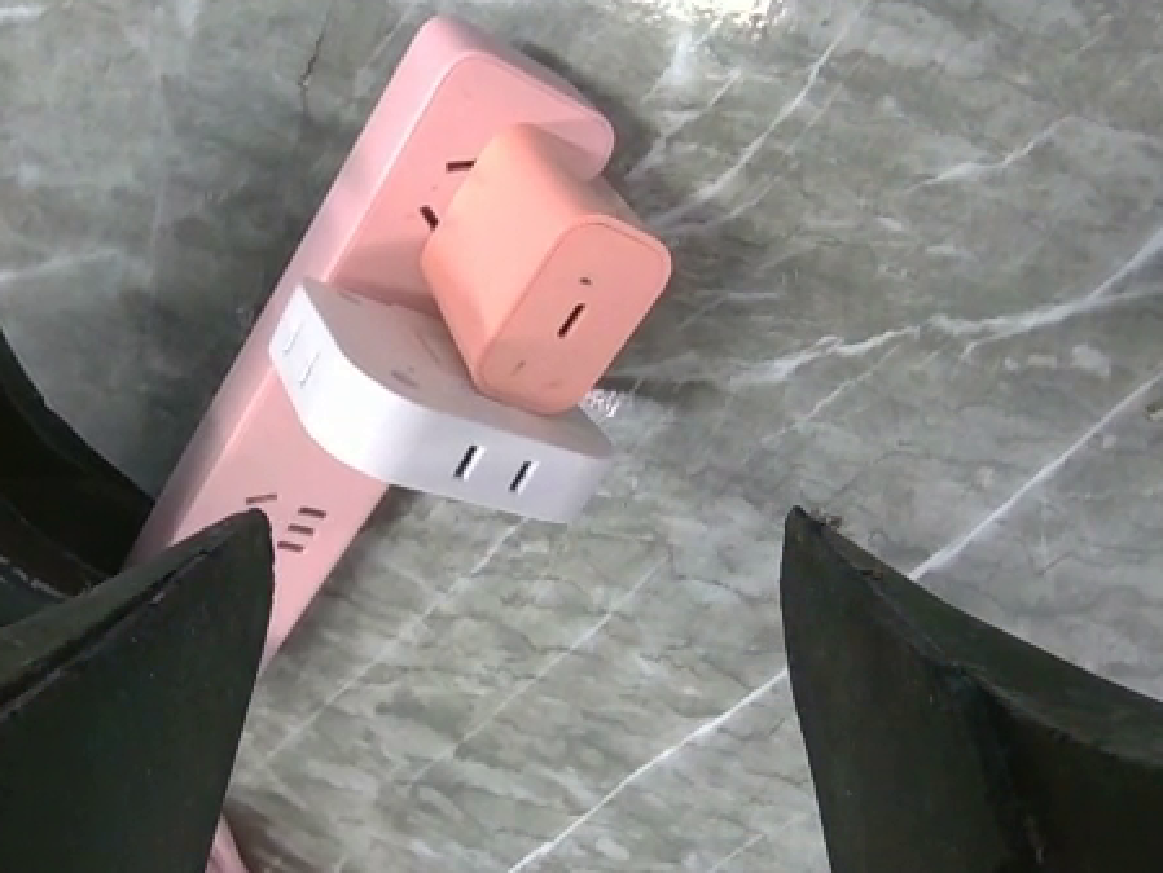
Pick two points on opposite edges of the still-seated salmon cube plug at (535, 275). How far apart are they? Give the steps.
Physical span ≈ 4.6 cm
Edges: (447, 211), (625, 340)
Apparent span = √((625 − 447)² + (340 − 211)²) = 220 px
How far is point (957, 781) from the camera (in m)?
0.080
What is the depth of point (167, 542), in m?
0.258
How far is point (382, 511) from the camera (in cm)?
29.0
